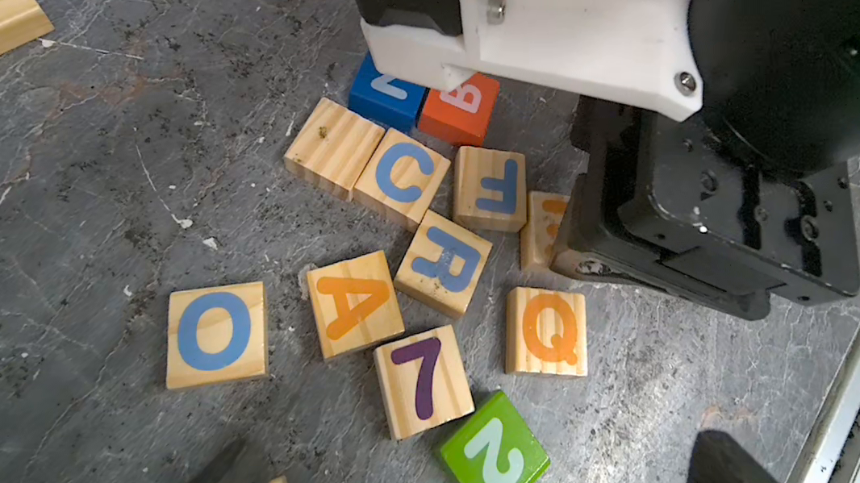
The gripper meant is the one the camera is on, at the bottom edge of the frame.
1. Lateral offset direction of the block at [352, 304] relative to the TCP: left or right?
Hmm, left.
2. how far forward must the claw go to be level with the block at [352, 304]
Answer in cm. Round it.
I'd say 9cm.
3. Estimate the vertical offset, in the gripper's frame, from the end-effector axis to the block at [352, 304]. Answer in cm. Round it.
Shift 4cm down.
